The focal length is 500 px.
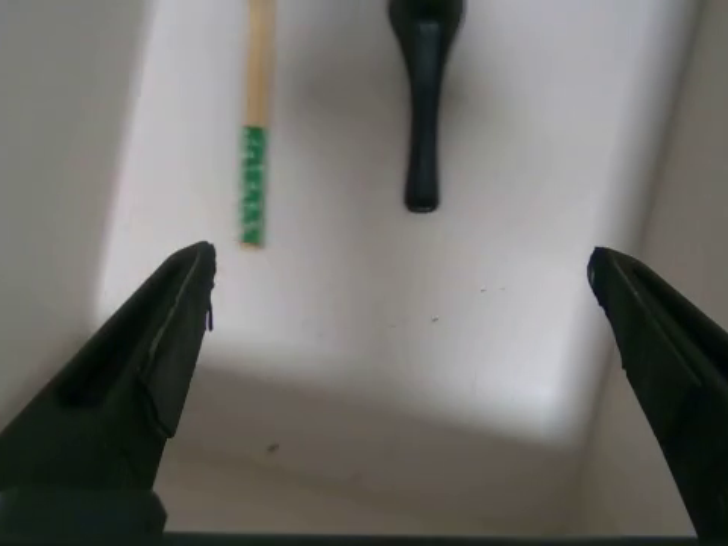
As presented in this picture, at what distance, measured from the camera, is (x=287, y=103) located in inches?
12.27

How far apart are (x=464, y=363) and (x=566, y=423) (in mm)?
77

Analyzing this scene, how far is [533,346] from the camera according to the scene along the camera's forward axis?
1.033 feet

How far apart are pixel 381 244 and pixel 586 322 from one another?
13.9 cm

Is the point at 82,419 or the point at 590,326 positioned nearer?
the point at 82,419

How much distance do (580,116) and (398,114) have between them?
0.11m

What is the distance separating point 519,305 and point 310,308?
0.438ft

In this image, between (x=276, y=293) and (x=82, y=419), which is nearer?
(x=82, y=419)

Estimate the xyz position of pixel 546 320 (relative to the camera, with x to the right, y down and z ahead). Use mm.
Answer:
(116, 30, 314)

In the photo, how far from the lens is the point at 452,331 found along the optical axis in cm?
31.6

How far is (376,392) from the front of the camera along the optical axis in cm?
31.9

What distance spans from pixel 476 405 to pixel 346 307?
0.10 metres

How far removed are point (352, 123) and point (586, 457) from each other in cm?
25.7

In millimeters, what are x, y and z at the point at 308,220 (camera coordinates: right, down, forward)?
(-35, -33, 316)

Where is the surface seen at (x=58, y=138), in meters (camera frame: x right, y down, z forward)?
(-0.156, -0.068, 0.252)

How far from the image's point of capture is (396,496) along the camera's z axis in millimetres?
331

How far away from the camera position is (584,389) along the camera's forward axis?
314mm

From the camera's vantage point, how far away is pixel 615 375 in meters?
0.29

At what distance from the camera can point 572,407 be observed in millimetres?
315

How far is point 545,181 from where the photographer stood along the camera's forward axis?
1.020 feet
